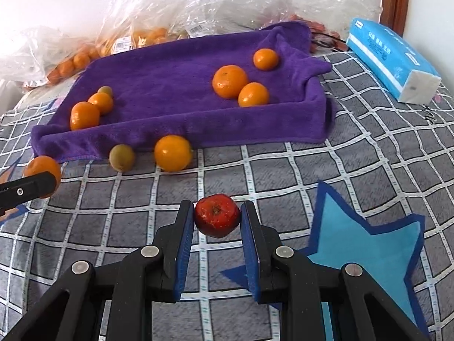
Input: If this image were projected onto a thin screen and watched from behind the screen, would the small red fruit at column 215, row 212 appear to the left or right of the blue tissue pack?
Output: right
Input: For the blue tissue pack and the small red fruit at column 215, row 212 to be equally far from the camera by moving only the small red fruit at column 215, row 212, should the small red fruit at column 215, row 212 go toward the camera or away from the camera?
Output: away from the camera
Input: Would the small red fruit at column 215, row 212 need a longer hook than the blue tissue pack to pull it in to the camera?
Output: no
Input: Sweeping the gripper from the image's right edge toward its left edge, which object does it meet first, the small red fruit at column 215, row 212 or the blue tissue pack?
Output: the blue tissue pack
